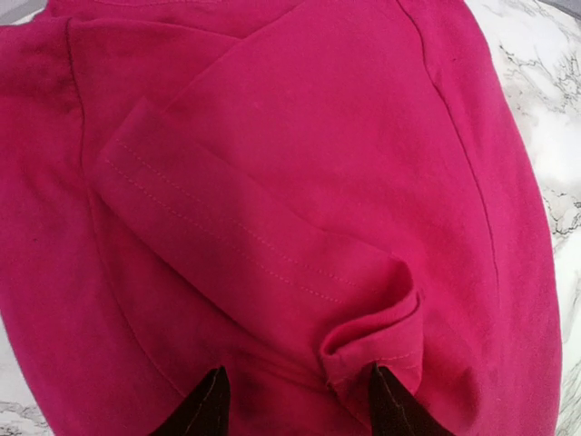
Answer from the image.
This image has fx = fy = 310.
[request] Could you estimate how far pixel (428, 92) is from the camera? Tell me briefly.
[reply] From where the picture was taken, pixel (428, 92) is about 11 centimetres away.
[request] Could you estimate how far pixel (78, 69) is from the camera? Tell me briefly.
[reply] From where the picture was taken, pixel (78, 69) is about 9 centimetres away.
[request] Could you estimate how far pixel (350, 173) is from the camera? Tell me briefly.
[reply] From where the picture was taken, pixel (350, 173) is about 10 centimetres away.
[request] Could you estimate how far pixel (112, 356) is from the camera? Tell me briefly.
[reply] From where the picture was taken, pixel (112, 356) is about 9 centimetres away.
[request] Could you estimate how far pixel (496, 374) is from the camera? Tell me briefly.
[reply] From where the picture was taken, pixel (496, 374) is about 11 centimetres away.
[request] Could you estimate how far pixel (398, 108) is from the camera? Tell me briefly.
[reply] From where the picture was taken, pixel (398, 108) is about 11 centimetres away.
